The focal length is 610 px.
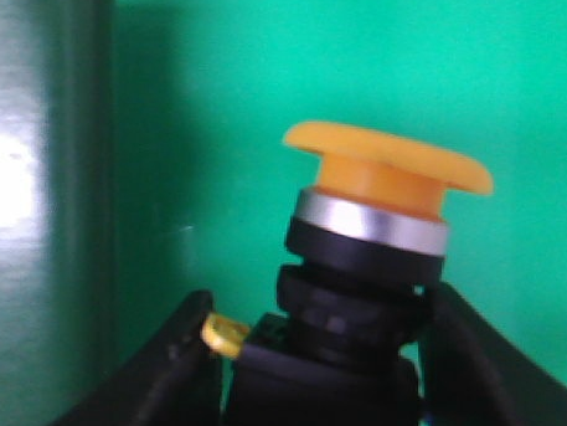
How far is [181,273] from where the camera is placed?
193mm

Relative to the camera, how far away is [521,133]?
8.23 inches

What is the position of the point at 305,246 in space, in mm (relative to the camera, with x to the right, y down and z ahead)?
(4, 6, 104)

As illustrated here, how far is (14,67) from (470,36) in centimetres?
14.8

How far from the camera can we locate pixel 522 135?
20.9 cm

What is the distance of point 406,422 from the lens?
0.281 feet

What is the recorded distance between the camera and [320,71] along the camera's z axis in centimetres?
19.6

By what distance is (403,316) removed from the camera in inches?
3.90

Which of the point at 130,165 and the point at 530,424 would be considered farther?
the point at 130,165

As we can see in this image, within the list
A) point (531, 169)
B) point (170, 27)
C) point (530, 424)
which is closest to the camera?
point (530, 424)

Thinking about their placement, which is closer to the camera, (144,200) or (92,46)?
(92,46)

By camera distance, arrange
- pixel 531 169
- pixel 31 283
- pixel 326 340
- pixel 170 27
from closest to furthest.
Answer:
pixel 326 340
pixel 31 283
pixel 170 27
pixel 531 169

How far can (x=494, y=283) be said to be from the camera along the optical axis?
211 mm

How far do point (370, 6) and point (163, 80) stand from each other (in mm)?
72

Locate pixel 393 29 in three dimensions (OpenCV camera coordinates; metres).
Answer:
(0.037, -0.061, 0.199)

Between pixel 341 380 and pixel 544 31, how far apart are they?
0.547 ft

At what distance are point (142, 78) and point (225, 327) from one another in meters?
0.112

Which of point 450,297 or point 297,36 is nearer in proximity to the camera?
point 450,297

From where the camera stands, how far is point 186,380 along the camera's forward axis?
8.5cm

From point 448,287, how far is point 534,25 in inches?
5.15

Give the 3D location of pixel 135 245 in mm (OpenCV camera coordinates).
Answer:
(-45, 10, 190)

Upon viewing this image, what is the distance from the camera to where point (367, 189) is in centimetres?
10.3
